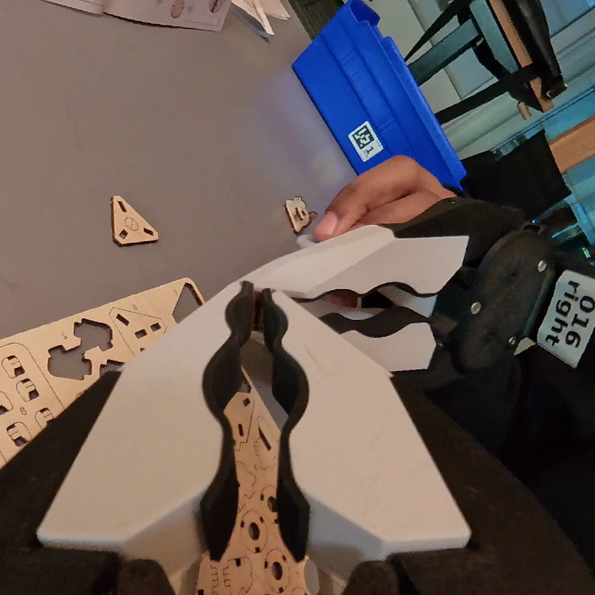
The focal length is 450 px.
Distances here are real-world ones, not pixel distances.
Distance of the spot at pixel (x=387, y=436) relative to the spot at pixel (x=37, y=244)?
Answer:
In the real scene, the spot at pixel (x=37, y=244) and the spot at pixel (x=387, y=436) are separated by 0.163 metres, point to point.
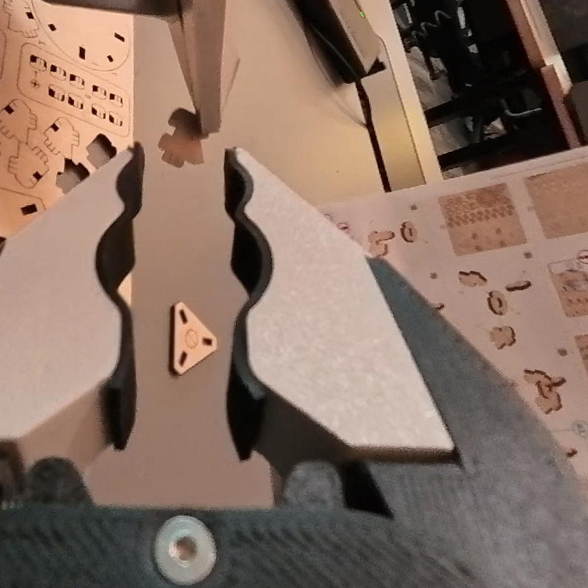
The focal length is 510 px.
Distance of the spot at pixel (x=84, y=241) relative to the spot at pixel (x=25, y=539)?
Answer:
In the real scene, the spot at pixel (x=25, y=539) and the spot at pixel (x=84, y=241) are separated by 0.052 metres, point to point.
